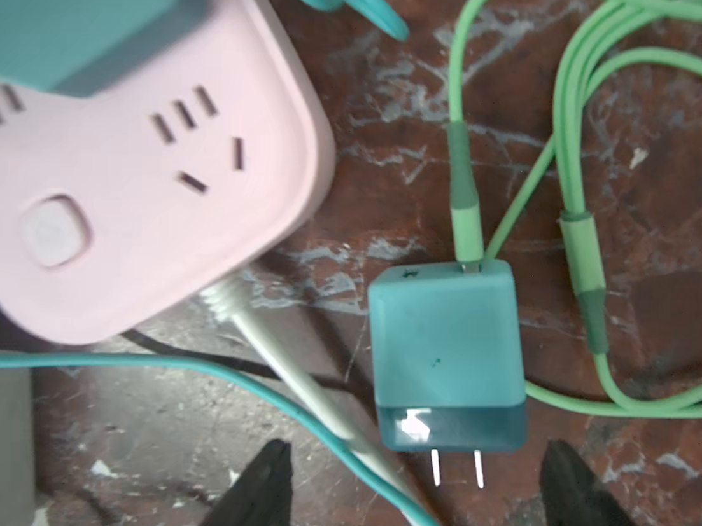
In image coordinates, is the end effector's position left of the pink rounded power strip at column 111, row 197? No.
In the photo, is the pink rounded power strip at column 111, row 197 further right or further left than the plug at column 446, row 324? Left.
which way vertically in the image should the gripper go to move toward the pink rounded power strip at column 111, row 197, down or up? Up.
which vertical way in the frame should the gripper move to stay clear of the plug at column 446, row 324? Down.
